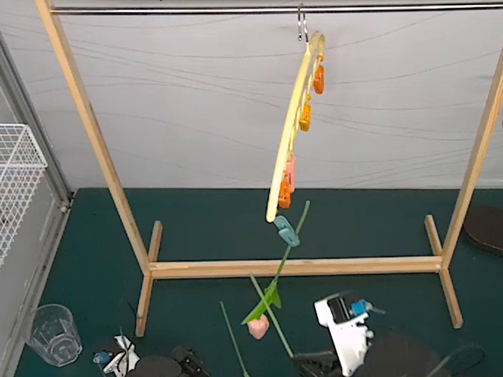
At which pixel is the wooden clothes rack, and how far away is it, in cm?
(438, 266), 108.2 cm
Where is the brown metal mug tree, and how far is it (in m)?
(491, 229), 1.145 m
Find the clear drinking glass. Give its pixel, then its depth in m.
(55, 337), 0.988 m
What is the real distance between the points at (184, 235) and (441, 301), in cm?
55.9
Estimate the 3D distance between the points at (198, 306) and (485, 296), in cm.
56.5
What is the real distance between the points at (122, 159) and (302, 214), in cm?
64.8
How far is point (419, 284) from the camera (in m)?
1.080
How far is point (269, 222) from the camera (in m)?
0.690
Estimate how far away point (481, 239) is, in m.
1.140
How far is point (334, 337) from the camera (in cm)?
62.4
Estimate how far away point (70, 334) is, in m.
0.991
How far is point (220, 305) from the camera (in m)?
1.045
